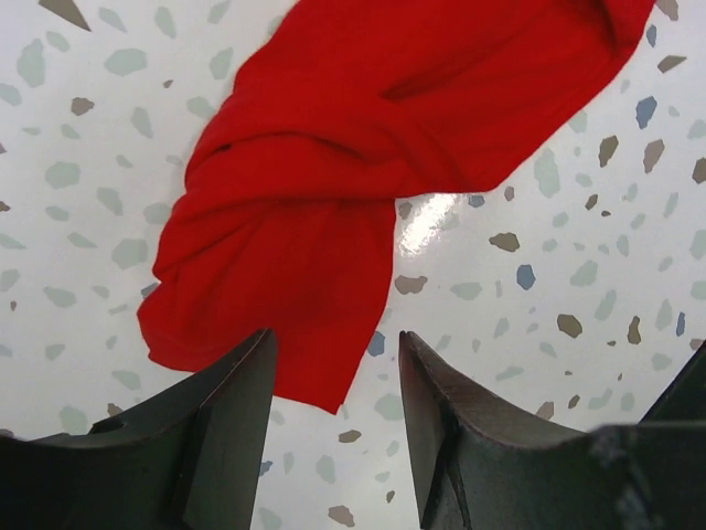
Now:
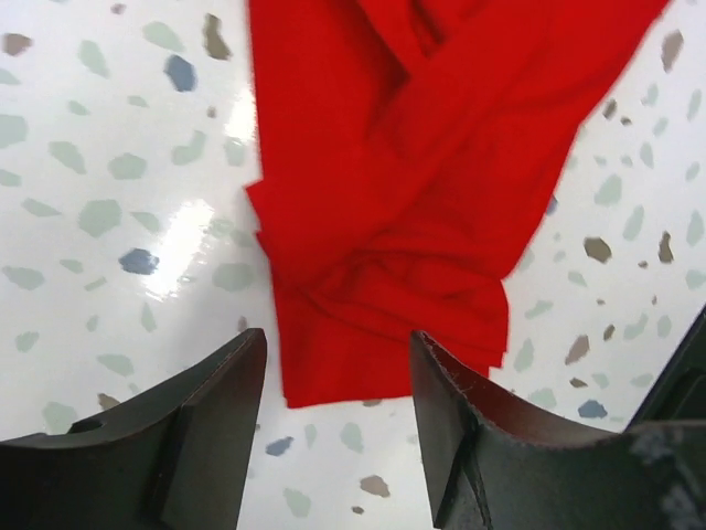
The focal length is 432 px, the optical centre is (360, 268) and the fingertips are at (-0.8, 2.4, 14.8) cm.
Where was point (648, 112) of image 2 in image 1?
[627, 207]
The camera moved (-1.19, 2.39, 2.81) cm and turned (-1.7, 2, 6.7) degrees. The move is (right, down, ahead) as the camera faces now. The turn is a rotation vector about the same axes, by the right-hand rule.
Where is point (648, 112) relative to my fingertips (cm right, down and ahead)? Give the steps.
In image 1: (627, 207)
Lens distortion: small
With the camera's turn undone = (627, 207) rotated by (1.7, -2, -6.7) degrees = (599, 166)
Parallax in y = 166 - 112 = 54 px
Pixels from centre = 166 - 268 = -102 px
Depth = (focal length * move down - pixels from centre * move ahead) / parallax = (432 * 2.39 - (-102) * 2.81) / 54 = (1032.48 - (-286.62)) / 54 = 1319.1 / 54 = 24.4 cm
Right of the camera ≈ 16.5 cm
Down from the camera ≈ -9.0 cm
Offset = (right, down, depth) - fingertips = (16.5, -9.0, 24.4) - (-0.8, 2.4, 14.8) = (17.3, -11.4, 9.6) cm
Between the fingers? no
